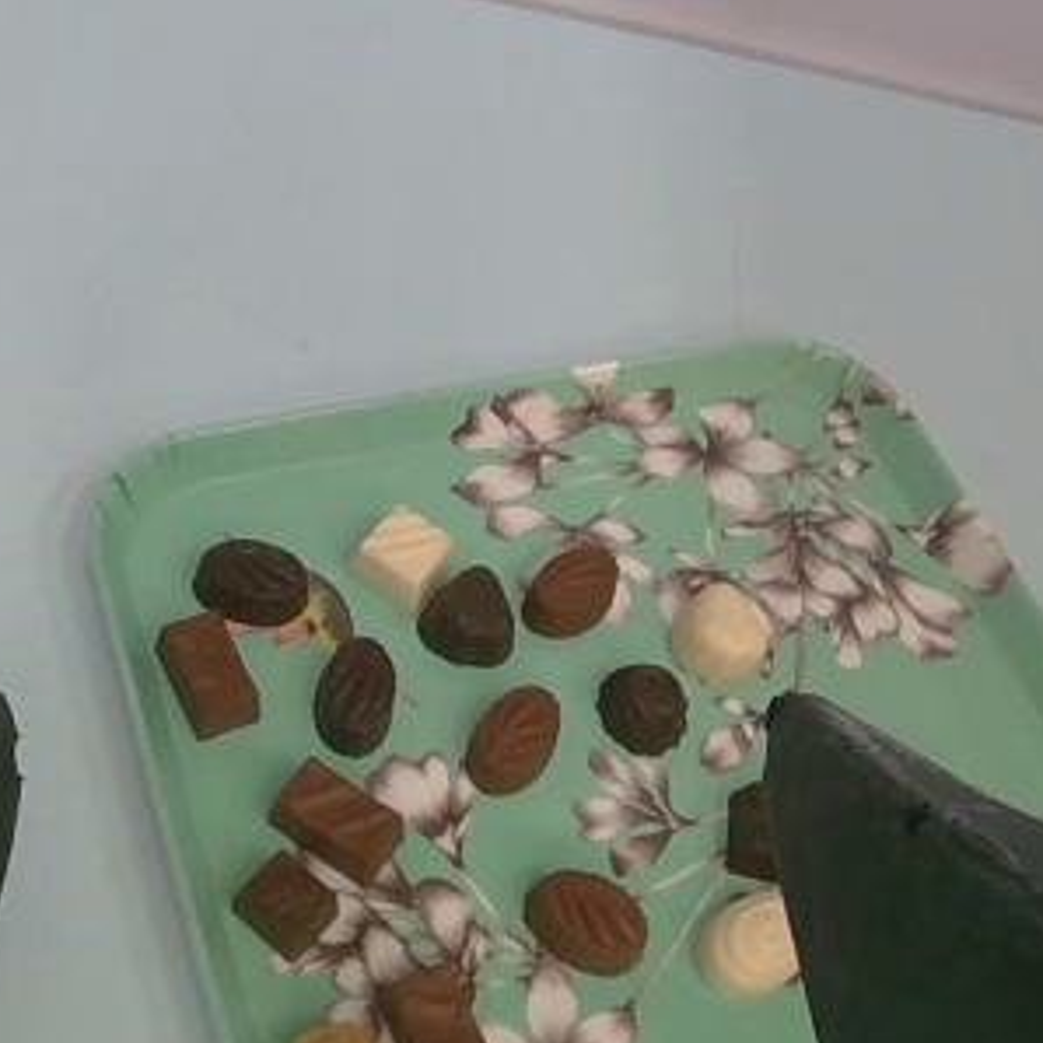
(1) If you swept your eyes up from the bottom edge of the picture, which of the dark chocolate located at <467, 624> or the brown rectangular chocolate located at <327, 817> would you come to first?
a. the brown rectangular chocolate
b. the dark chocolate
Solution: a
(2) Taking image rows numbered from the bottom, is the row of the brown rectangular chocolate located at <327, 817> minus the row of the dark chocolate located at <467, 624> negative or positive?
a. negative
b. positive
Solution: a
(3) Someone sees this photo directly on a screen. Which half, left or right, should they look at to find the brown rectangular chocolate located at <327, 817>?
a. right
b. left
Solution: b
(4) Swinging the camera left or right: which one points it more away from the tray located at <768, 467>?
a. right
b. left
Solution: b
